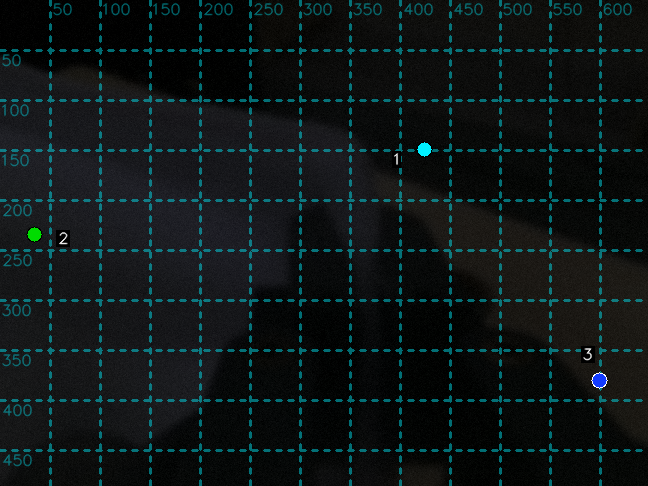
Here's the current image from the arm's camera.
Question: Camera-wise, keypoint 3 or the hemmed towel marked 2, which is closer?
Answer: The hemmed towel marked 2.

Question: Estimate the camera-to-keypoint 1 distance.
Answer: About 153.6 cm.

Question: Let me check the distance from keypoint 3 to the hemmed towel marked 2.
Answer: About 29.7 cm.

